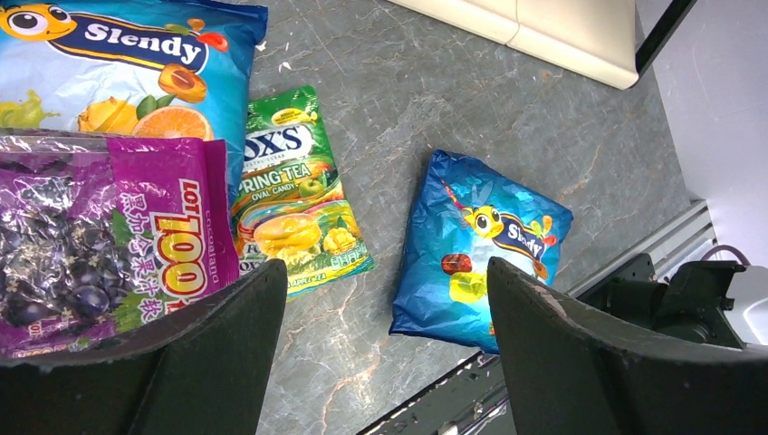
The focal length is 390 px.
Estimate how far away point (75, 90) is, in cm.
22.9
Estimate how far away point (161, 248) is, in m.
0.197
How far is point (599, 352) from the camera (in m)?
0.070
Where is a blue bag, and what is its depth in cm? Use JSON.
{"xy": [481, 217], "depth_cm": 38.6}
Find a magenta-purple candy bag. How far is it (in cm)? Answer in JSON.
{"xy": [119, 248], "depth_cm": 18.6}
